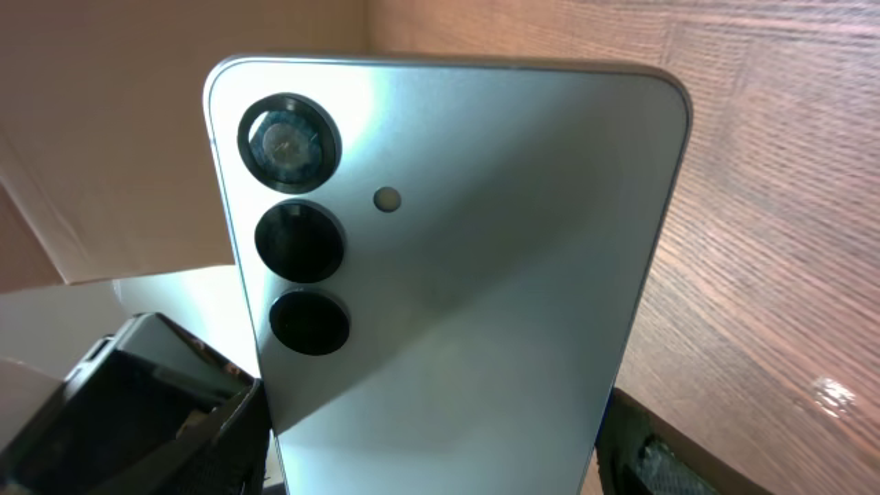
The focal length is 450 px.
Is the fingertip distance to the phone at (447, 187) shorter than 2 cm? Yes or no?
no
